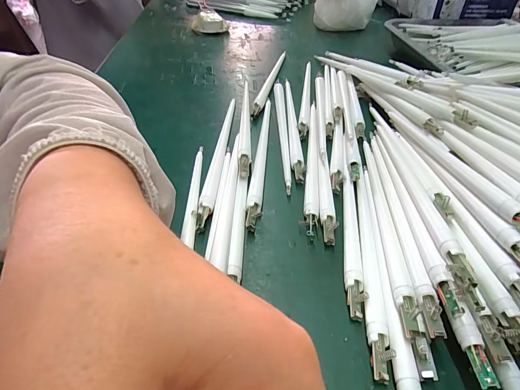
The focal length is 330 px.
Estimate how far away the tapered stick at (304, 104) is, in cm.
39.4
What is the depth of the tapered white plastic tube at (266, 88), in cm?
42.0
